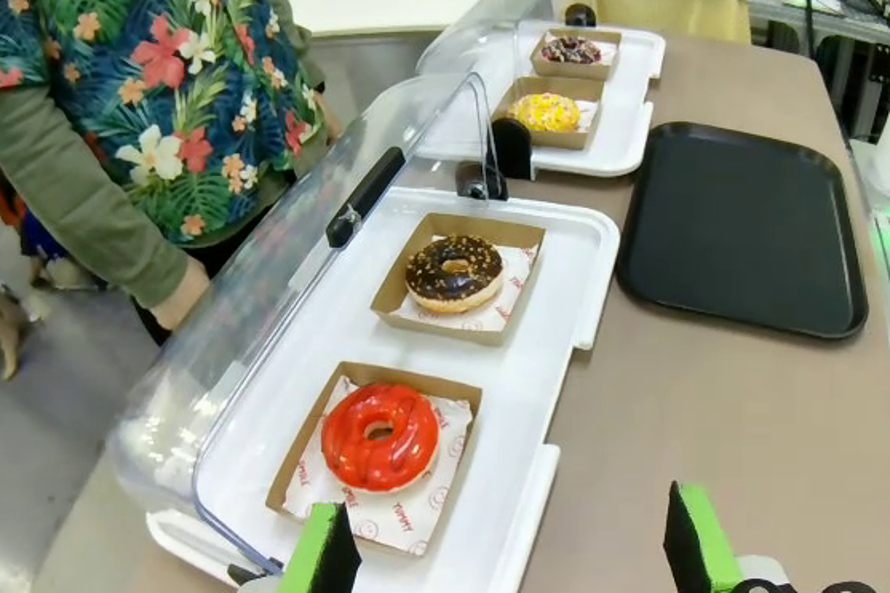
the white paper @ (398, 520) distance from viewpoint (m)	0.419
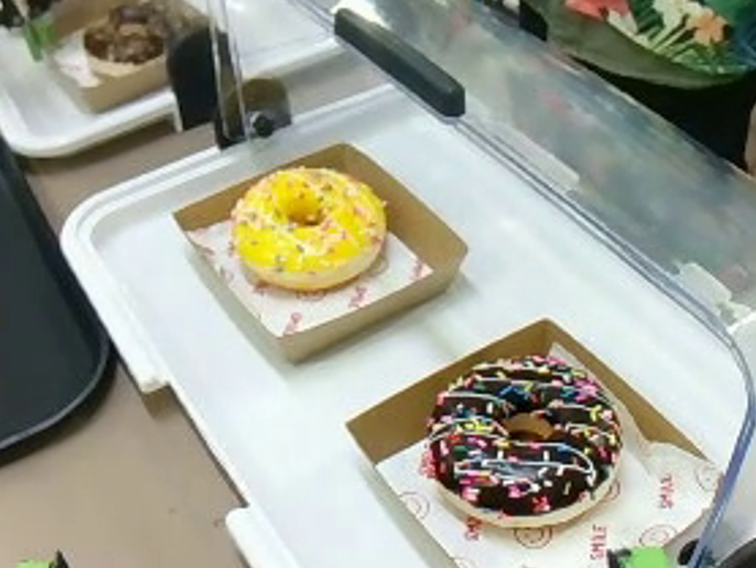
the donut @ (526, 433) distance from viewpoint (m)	0.458
